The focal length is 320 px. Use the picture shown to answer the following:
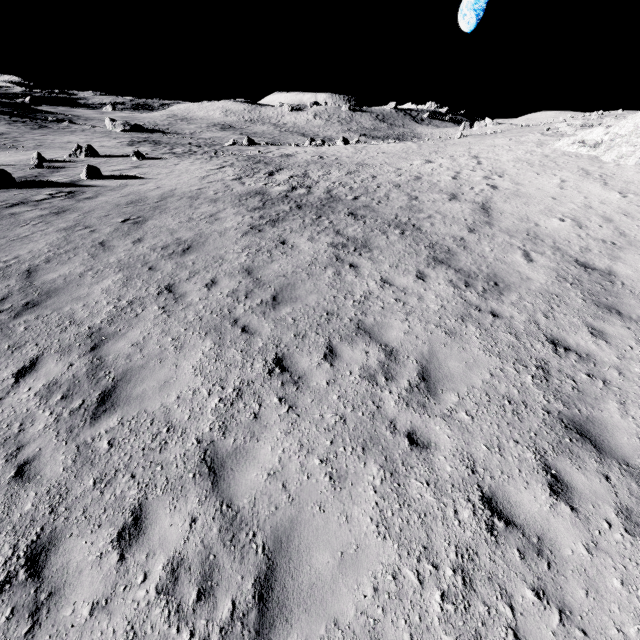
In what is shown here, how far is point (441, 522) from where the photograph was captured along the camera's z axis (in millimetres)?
4195

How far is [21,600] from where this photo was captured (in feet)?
11.7

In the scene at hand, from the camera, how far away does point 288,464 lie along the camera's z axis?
478 cm

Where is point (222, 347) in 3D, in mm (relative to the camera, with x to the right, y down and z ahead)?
(-2034, 574, 6676)

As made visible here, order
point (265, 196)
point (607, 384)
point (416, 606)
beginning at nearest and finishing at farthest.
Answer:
point (416, 606) → point (607, 384) → point (265, 196)

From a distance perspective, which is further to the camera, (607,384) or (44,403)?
(607,384)

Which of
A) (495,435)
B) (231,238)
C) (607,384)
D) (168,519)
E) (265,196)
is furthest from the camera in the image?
(265,196)

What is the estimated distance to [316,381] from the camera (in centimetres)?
604

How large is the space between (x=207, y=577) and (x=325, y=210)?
13.0 m

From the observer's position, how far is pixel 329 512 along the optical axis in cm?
429

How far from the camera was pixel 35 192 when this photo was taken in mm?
14836

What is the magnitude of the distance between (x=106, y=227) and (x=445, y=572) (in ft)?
44.8

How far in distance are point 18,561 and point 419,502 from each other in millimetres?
5017

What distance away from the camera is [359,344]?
6.92 metres

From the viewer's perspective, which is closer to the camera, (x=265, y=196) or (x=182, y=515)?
(x=182, y=515)

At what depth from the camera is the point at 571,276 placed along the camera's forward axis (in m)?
8.85

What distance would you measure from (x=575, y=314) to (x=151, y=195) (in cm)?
1709

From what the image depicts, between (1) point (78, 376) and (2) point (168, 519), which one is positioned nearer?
(2) point (168, 519)

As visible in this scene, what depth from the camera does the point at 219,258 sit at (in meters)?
9.90

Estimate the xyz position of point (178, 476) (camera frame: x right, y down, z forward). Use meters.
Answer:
(-2.05, 2.27, 4.64)

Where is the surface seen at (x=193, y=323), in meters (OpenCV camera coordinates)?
(-2.87, 0.08, 7.26)

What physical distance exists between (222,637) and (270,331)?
4.88 m

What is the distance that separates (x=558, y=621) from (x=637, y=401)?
4112 millimetres
